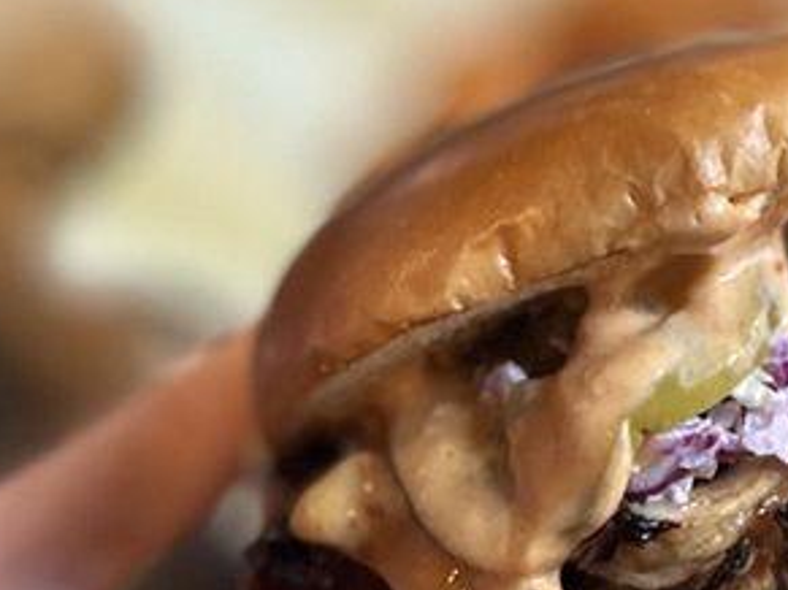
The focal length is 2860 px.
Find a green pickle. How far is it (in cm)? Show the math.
Location: (705, 374)
Endpoints: (632, 434), (775, 315)
Span in pixels = sqrt((775 - 632)**2 + (434 - 315)**2) = 186 px
Actual span ~ 2.5 cm
Depth = focal length * actual span / span in pixels = 2860 * 2.5 / 186 = 38.4 cm
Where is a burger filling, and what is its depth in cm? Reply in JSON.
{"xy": [683, 477], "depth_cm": 39.7}
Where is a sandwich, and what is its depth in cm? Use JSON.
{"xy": [670, 439], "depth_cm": 39.4}
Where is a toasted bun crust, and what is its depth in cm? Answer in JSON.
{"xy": [610, 190], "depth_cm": 38.3}
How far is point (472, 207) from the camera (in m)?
0.39
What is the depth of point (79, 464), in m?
0.47
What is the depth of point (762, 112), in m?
0.39
